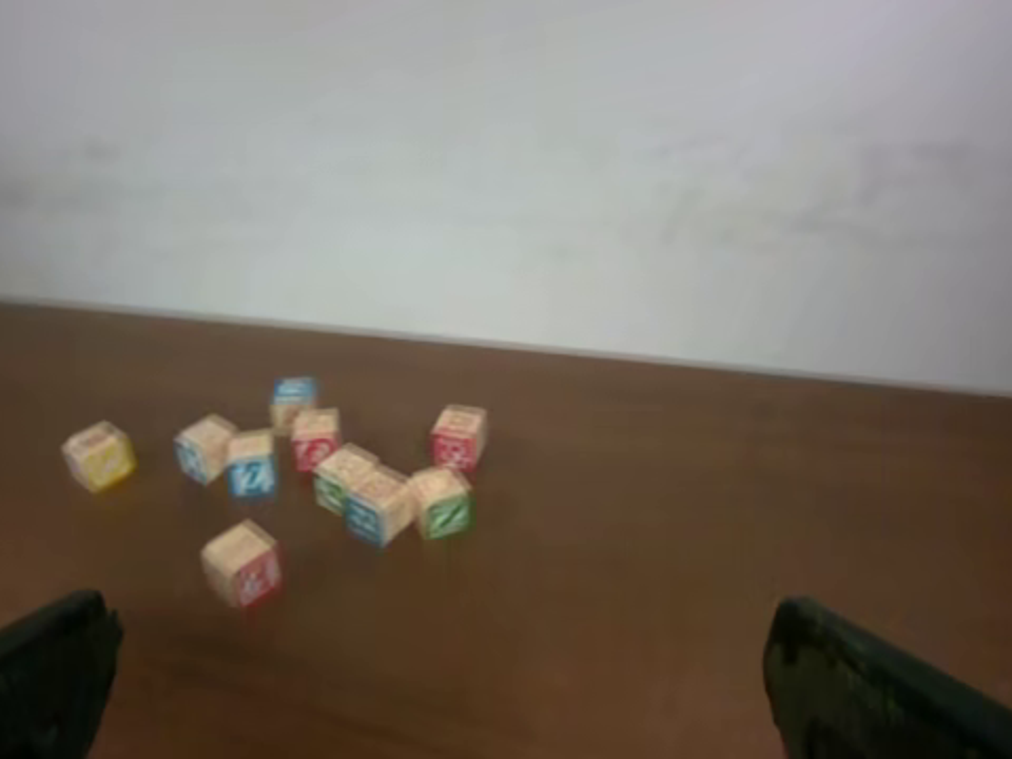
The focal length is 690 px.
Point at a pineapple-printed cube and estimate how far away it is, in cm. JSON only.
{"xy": [98, 452], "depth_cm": 47.8}
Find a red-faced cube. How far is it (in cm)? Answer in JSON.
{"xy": [464, 424], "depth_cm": 48.9}
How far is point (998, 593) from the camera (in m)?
0.38
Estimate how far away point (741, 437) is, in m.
0.52
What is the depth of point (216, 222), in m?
0.68
